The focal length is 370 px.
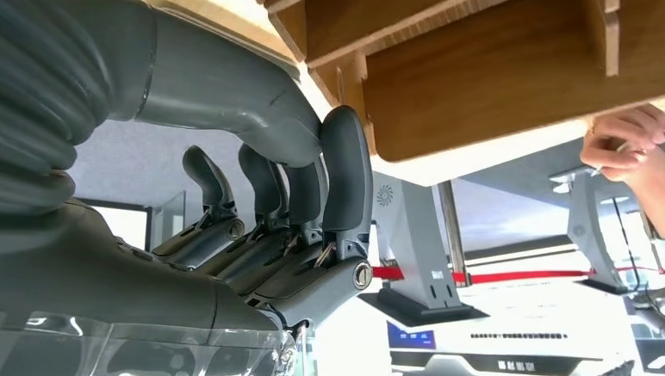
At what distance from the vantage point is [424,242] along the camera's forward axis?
1431 mm

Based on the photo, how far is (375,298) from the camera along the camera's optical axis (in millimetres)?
1390

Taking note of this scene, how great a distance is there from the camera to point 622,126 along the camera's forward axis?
0.380 meters

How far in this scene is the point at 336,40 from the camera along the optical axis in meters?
0.143

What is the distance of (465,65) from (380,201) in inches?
55.02

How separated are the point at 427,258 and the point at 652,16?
1329 millimetres

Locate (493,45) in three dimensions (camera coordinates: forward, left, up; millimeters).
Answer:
(171, -74, 66)

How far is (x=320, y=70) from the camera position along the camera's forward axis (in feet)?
0.500

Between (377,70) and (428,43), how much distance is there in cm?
2.9

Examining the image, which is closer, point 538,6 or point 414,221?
point 538,6

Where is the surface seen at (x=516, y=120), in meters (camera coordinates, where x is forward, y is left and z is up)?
(0.159, -0.079, 0.029)

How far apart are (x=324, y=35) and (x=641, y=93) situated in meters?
0.123

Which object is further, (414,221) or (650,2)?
(414,221)

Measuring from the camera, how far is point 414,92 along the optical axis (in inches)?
7.30

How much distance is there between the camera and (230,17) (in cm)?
26.7

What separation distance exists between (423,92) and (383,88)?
0.071 ft

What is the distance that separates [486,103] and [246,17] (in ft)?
0.610

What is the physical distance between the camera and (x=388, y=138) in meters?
0.187

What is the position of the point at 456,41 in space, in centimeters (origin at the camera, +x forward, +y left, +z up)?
(18.0, -6.0, 7.1)

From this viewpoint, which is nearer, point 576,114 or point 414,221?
point 576,114

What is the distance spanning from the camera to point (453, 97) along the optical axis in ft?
0.573
